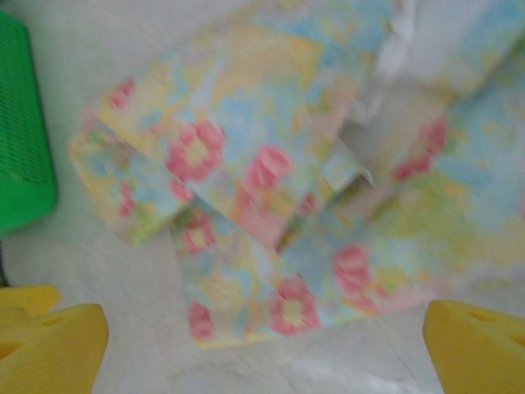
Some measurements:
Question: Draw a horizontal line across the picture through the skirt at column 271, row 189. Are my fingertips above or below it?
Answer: In the picture, the fingertips are below the skirt at column 271, row 189.

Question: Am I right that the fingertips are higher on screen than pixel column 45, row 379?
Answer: Yes.

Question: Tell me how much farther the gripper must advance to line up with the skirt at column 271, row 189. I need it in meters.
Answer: About 0.12 metres along the axis.

